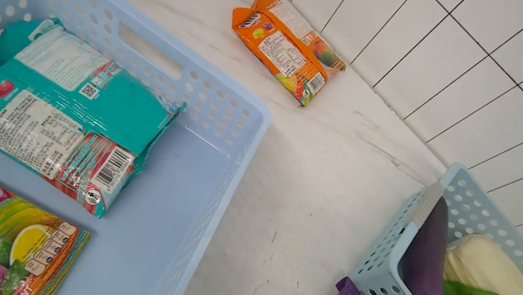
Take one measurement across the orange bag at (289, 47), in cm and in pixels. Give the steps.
True span ≈ 14.9 cm
Endpoints: (252, 6), (323, 84)
Apparent span = √((323 - 252)² + (84 - 6)²) = 105 px
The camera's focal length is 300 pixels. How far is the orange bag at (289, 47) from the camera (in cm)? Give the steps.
Depth = focal length · true span / apparent span = 300 · 14.9 / 105 = 42.6 cm
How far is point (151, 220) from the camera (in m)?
0.28
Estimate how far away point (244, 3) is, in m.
0.47
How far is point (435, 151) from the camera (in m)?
0.55
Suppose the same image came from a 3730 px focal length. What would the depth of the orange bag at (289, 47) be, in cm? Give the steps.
Depth = focal length · true span / apparent span = 3730 · 14.9 / 105 = 529.3 cm
